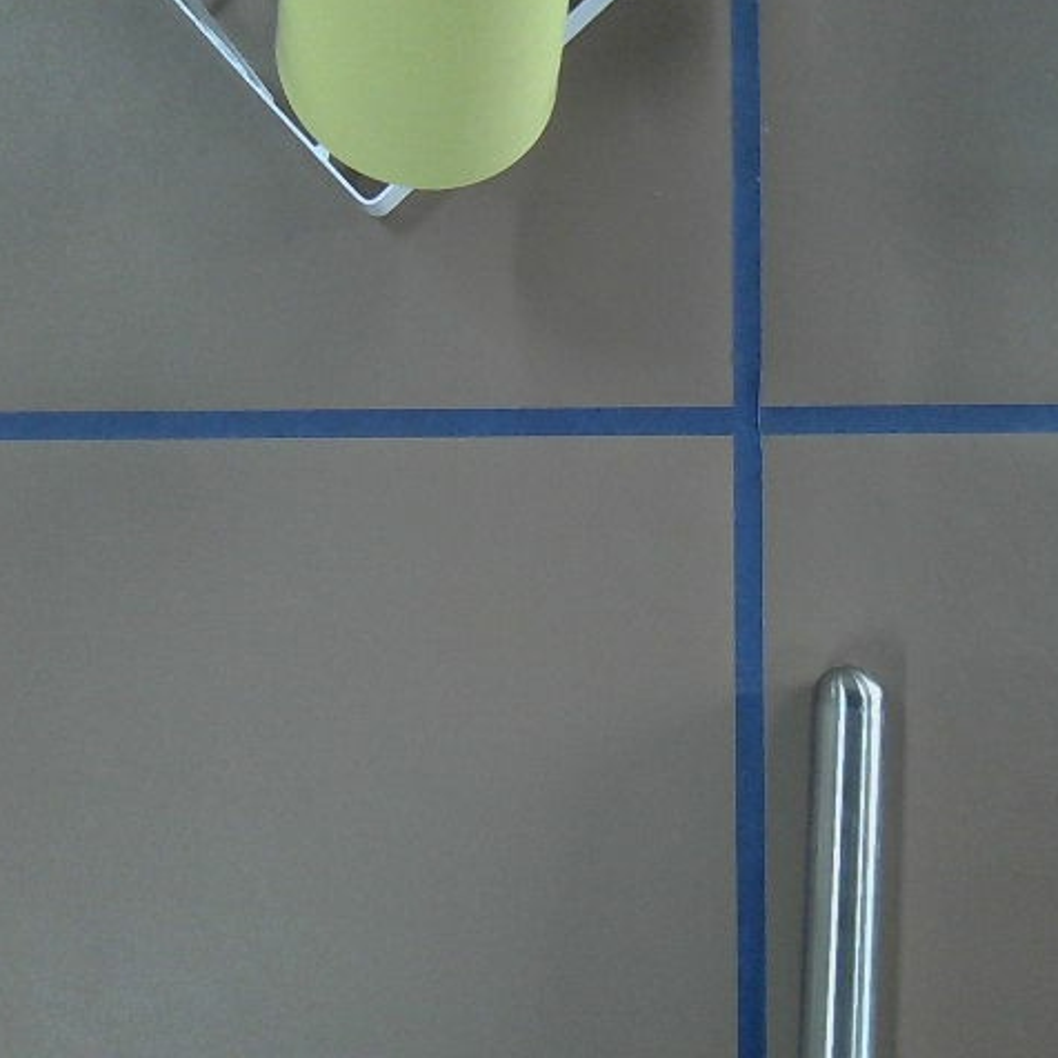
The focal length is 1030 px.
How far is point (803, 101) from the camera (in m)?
0.357
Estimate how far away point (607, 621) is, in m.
0.357
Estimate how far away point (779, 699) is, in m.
0.355
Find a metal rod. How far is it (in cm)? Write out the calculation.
Pixel: (845, 790)
Endpoints: (809, 861), (878, 864)
Apparent span = √((878 - 809)² + (864 - 861)²) = 69 px
Real span ≈ 2.3 cm
Distance = focal length × real span / apparent span = 1030 × 2.3 / 69 = 34.3 cm
